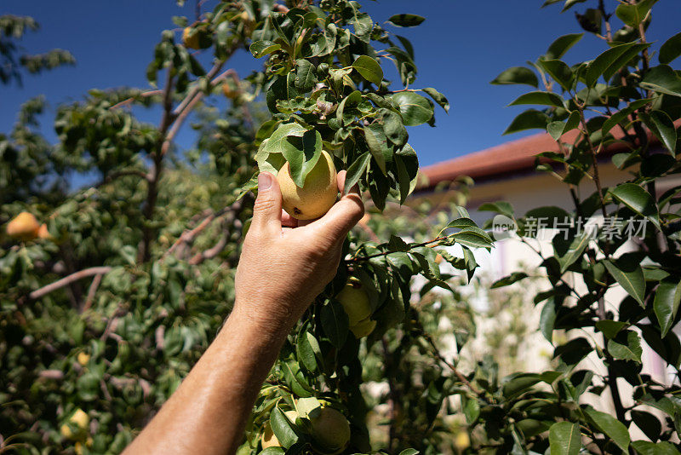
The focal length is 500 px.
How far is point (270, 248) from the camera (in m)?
0.456
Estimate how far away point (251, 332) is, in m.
0.430
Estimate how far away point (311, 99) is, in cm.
51.5
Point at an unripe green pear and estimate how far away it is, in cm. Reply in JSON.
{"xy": [311, 190], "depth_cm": 48.9}
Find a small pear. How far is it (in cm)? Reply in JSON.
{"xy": [355, 302], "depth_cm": 55.3}
